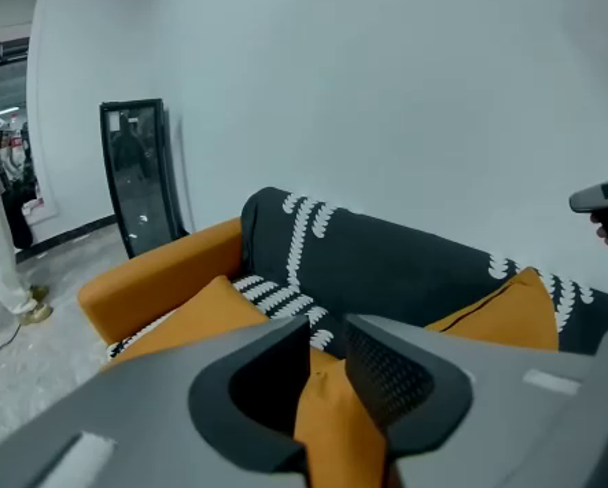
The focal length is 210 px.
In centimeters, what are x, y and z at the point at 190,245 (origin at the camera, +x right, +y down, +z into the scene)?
(-34.8, 0.9, 60.8)

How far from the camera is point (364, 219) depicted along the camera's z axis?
53.7 centimetres

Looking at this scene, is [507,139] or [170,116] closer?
[507,139]

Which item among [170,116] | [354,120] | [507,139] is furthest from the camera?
[170,116]

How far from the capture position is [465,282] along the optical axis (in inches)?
15.32

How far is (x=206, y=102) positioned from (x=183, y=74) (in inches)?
13.76

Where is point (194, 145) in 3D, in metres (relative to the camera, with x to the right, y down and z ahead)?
(-0.604, -0.514, 0.993)

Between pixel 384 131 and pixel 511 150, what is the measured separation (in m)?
0.302

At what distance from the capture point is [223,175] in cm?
91.5

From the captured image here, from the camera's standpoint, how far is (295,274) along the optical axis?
66.7 cm

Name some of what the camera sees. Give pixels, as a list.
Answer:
- tall black glass-fronted cabinet (140, 179)

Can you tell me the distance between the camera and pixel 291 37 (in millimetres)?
470

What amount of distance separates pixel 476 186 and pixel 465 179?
3.1 cm

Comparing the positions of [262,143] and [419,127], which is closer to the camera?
[419,127]

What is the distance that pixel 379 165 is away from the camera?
48.8 cm

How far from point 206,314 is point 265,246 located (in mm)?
339

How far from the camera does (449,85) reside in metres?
0.309

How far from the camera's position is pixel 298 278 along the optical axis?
665 mm
